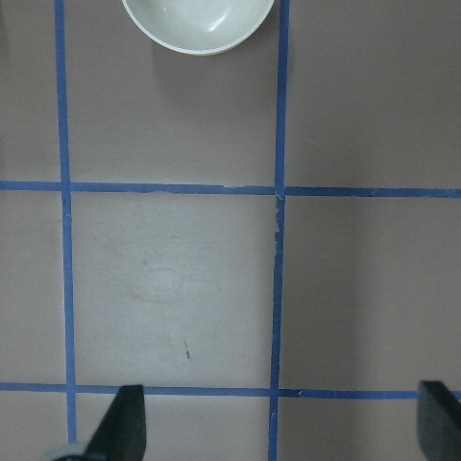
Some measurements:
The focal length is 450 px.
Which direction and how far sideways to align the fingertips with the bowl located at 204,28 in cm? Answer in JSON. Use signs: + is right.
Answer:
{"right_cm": -5.7}
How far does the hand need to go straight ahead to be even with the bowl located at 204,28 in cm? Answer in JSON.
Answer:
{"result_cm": 34.1}
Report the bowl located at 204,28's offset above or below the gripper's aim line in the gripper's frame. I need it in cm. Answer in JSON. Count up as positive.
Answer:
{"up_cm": 23.7}
